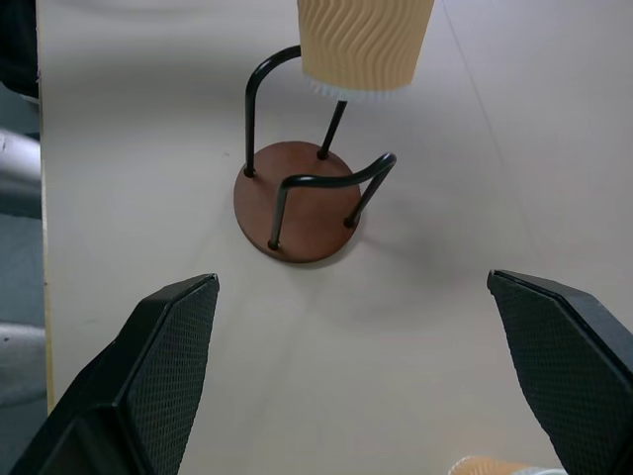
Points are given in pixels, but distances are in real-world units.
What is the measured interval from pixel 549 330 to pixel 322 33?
148mm

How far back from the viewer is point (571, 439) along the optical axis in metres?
0.071

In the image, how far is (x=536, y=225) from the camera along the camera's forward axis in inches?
13.58

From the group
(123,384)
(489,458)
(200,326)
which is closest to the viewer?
(123,384)

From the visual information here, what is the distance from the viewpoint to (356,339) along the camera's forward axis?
0.944 ft

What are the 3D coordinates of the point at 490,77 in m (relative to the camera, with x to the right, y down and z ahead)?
(0.178, -0.159, 0.385)

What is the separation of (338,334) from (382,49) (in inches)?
7.62

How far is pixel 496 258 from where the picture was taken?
0.326 meters

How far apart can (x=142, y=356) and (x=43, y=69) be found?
34.4 cm

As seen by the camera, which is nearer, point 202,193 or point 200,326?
point 200,326

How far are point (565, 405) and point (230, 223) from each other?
253mm

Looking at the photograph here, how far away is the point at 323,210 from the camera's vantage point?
31.0 centimetres

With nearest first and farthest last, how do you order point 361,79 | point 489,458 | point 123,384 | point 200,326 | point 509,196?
point 123,384, point 200,326, point 361,79, point 489,458, point 509,196

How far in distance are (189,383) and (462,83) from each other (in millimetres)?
389

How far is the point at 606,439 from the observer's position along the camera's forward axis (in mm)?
63

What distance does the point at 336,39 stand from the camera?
16.8cm

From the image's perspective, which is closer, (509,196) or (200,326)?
(200,326)

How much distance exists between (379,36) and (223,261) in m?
0.186

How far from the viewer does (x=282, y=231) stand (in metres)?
0.298

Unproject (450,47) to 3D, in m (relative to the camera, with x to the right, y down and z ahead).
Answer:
(0.141, -0.194, 0.393)

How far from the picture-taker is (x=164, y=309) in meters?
0.074

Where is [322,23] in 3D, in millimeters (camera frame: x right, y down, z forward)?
(5, -92, 166)

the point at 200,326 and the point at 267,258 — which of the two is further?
the point at 267,258
